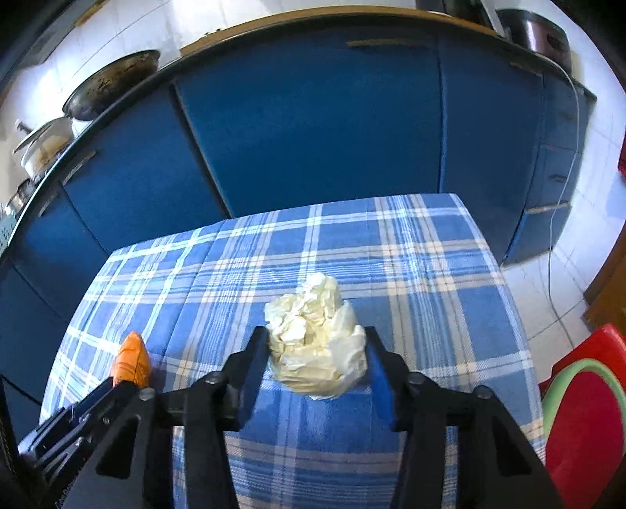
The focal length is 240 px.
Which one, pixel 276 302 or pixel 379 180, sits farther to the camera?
pixel 379 180

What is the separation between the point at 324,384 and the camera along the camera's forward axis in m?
0.10

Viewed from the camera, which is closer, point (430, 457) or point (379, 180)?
point (430, 457)

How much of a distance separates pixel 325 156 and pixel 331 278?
1.136 ft

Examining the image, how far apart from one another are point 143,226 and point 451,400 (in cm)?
58.9

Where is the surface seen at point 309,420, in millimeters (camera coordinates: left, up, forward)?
(2, -84, 117)

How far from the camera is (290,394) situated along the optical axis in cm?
13.0

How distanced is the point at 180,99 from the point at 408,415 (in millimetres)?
473

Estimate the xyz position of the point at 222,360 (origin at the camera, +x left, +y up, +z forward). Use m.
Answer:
(0.064, -0.063, 0.153)

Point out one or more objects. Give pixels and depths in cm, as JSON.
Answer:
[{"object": "crumpled white paper wad", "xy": [317, 341], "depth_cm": 10.9}]

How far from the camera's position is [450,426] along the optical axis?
0.310 ft

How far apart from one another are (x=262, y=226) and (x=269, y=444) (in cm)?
20.4

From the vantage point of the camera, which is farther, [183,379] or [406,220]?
[406,220]

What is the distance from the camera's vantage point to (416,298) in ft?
0.50

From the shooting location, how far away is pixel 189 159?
36.2cm

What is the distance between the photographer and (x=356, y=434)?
0.11 m

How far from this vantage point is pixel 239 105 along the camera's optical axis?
0.31 metres

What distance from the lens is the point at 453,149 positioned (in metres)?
0.40
